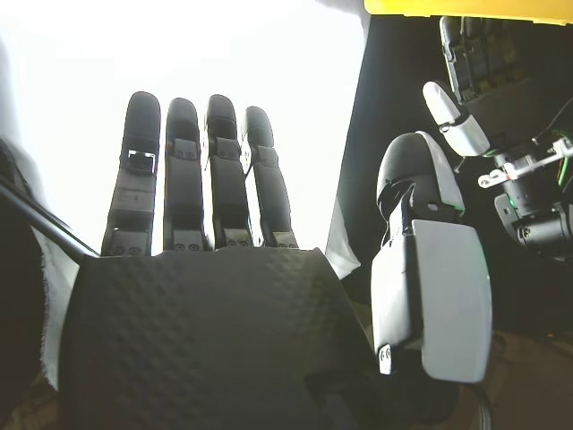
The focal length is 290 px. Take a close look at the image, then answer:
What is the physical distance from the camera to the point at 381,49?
58.4cm

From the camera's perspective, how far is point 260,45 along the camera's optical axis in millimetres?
435

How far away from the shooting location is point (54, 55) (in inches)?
11.71

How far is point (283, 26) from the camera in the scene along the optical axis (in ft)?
1.457

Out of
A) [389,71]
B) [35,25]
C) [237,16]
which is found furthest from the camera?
[389,71]

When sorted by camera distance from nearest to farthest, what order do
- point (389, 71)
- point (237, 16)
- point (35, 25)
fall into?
1. point (35, 25)
2. point (237, 16)
3. point (389, 71)

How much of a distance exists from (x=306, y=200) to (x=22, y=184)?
0.489m

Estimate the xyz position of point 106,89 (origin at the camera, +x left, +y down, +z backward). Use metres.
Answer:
(0.225, -0.175, -0.340)

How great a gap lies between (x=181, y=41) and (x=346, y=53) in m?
0.318

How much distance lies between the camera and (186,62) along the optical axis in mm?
384

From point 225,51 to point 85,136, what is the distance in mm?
226

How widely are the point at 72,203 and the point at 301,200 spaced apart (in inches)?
16.49

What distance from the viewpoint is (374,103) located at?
636 mm

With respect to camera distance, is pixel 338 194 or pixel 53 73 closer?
pixel 53 73

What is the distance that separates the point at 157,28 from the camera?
0.348 meters

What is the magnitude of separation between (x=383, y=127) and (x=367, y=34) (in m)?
0.197

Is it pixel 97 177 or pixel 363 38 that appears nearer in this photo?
pixel 97 177

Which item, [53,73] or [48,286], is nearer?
[53,73]

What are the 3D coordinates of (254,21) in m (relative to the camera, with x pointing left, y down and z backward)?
(0.050, -0.314, -0.416)

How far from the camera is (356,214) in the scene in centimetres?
79.7

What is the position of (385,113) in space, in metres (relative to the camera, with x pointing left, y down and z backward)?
(-0.223, -0.269, -0.646)

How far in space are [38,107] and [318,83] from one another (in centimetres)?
43.0

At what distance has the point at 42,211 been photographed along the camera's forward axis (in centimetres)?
36.1
